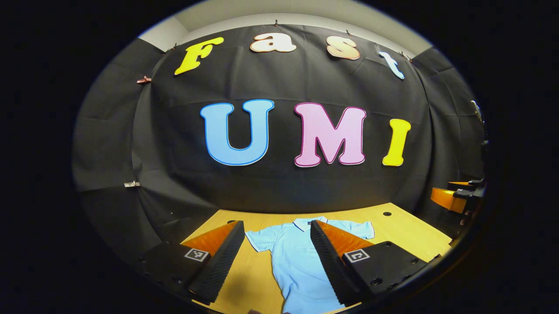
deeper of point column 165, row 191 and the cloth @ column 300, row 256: Point column 165, row 191.
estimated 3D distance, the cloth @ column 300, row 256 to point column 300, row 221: 25 cm.
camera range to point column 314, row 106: 55 cm.
